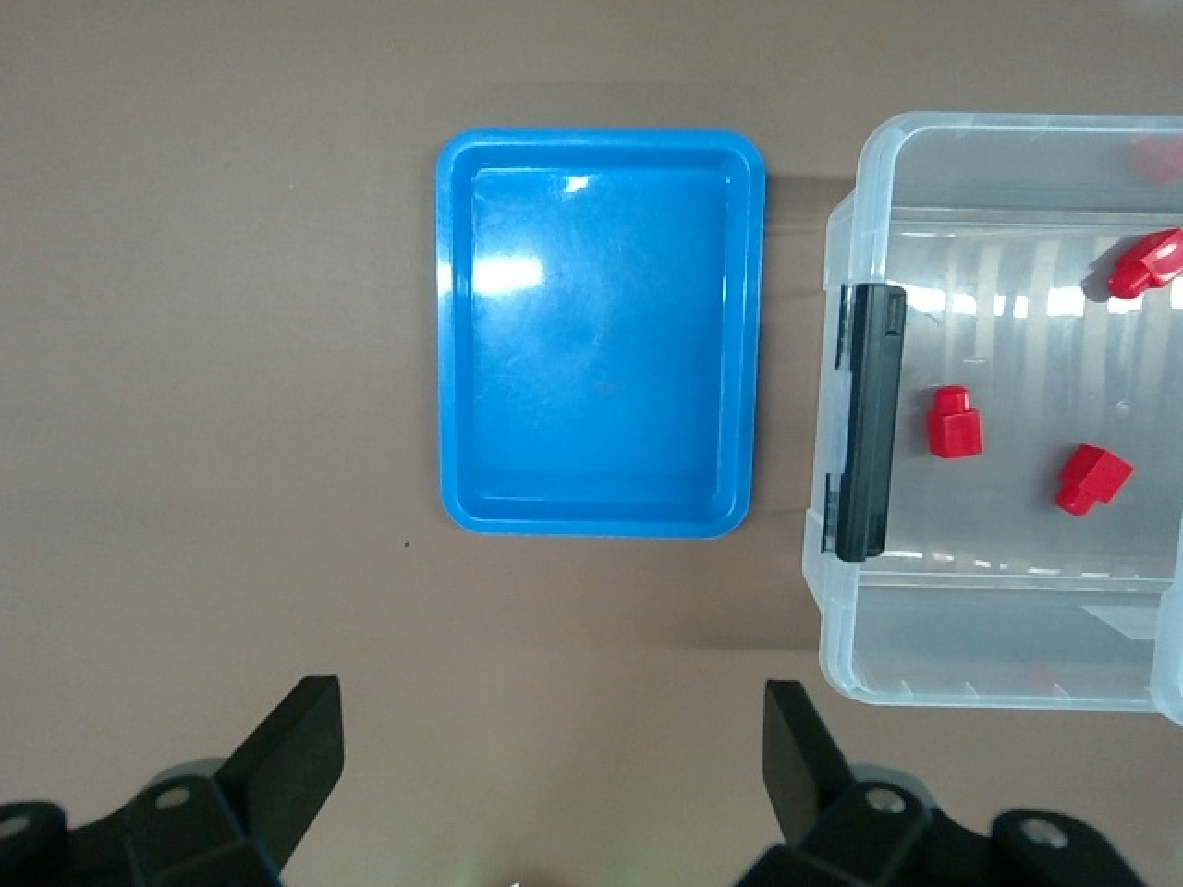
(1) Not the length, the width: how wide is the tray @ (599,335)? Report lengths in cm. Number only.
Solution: 26.9
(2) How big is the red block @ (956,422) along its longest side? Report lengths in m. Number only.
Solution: 0.060
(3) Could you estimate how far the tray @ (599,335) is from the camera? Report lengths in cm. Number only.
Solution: 62.0
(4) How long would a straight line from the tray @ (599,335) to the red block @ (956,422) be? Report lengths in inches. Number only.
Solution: 12.0
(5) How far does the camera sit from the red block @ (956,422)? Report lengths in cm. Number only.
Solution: 58.9
